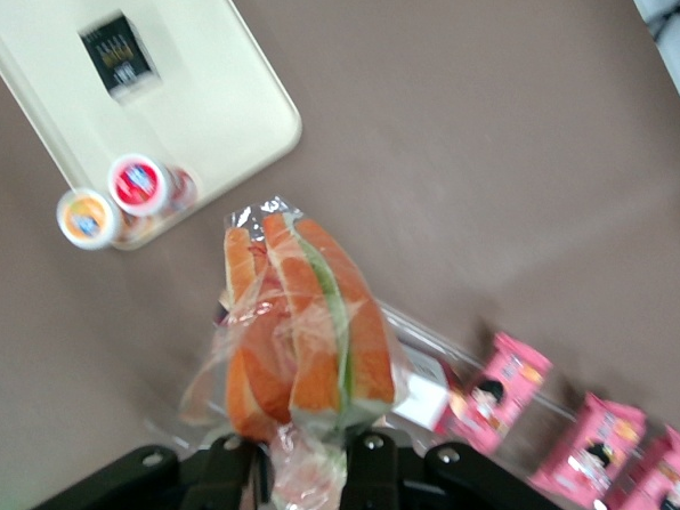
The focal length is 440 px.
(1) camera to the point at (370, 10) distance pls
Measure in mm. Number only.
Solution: 475
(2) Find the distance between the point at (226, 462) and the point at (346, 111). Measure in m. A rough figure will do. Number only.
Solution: 0.44
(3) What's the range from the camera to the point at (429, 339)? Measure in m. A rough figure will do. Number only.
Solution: 0.50
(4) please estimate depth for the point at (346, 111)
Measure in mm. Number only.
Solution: 486
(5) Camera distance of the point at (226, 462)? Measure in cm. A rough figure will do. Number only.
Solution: 10
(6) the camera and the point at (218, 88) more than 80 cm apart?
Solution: no
